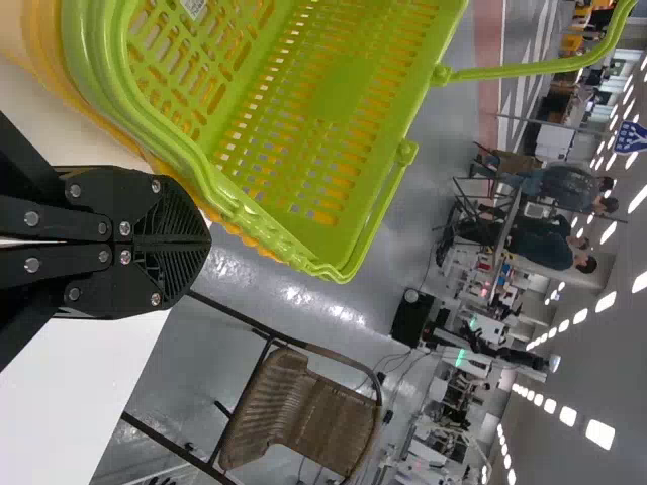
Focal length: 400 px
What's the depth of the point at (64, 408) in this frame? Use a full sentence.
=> From the lens, the point at (64, 408) is about 0.39 m away.
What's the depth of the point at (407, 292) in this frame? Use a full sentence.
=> From the lens, the point at (407, 292) is about 4.31 m away.
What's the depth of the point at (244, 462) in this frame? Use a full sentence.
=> From the lens, the point at (244, 462) is about 1.41 m away.
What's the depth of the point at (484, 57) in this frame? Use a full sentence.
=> From the lens, the point at (484, 57) is about 4.16 m away.
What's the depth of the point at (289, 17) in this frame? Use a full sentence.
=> From the lens, the point at (289, 17) is about 0.43 m away.
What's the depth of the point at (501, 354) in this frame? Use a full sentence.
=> From the lens, the point at (501, 354) is about 3.95 m away.
